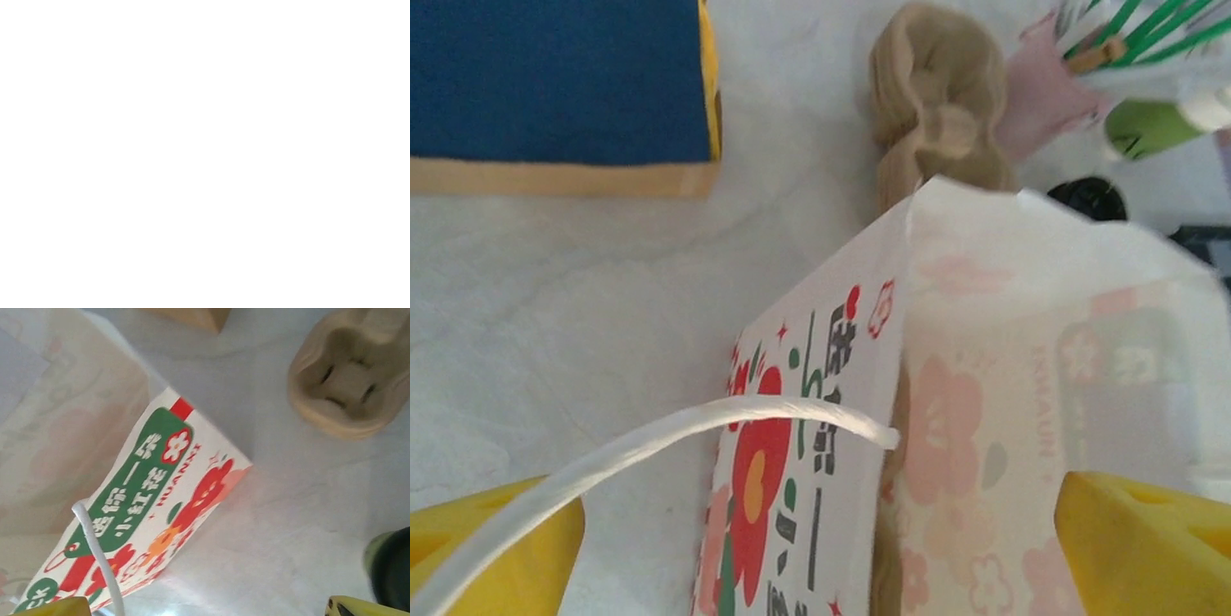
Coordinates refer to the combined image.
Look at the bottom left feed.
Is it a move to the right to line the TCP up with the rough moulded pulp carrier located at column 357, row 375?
yes
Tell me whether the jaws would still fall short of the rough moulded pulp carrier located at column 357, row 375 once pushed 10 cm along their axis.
yes
